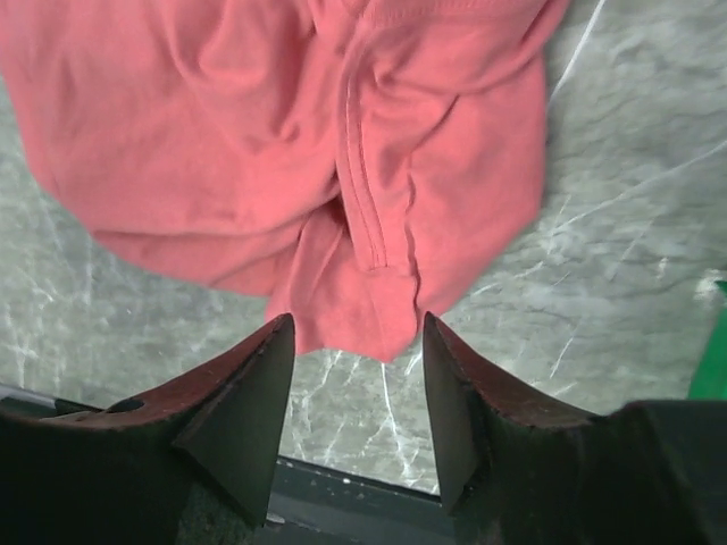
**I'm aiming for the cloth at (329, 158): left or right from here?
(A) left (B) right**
(A)

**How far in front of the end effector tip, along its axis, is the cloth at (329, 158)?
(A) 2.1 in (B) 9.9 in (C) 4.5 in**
(C)

